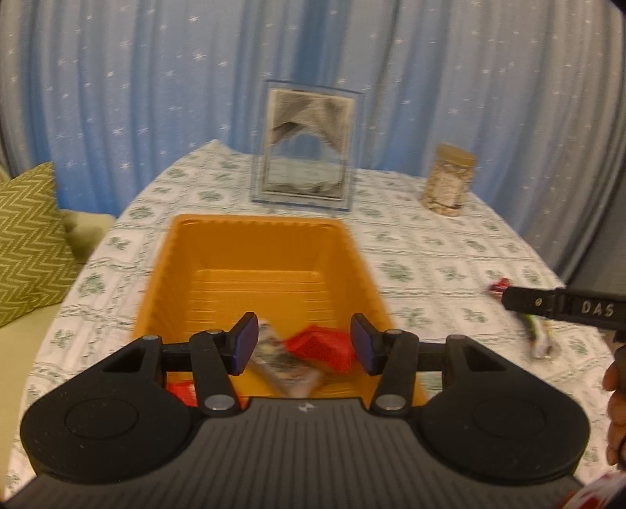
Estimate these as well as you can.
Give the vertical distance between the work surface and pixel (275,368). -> 2.2 centimeters
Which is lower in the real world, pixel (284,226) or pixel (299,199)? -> Pixel (299,199)
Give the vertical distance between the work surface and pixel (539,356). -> 1.6 centimeters
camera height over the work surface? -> 24.2 centimeters
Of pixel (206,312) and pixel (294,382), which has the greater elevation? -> Pixel (294,382)
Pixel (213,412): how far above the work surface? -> 17.7 centimeters
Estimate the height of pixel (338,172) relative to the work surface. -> 6.9 centimeters
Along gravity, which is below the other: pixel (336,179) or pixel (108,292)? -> Pixel (108,292)
